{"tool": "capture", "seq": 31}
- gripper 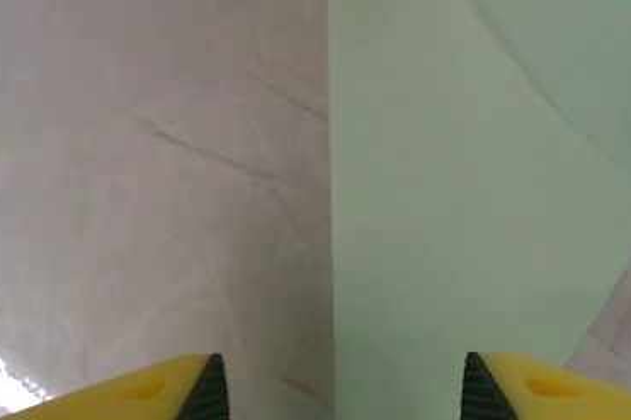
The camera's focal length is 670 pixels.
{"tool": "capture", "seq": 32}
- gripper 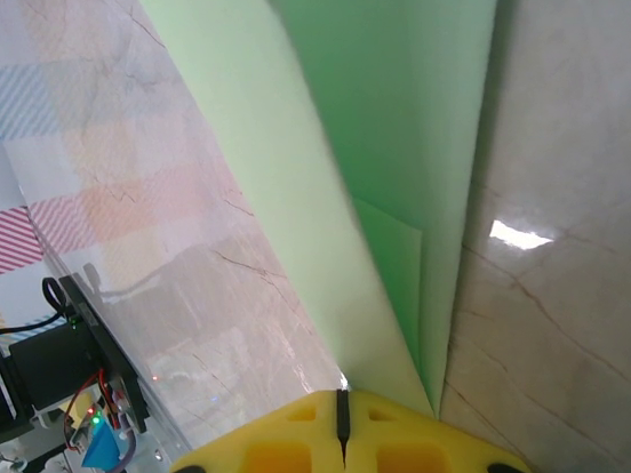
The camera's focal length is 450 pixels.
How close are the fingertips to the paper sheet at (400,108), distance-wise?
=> Approx. 64 mm.
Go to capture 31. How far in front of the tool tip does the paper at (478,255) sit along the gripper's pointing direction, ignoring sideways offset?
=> Approx. 34 mm.
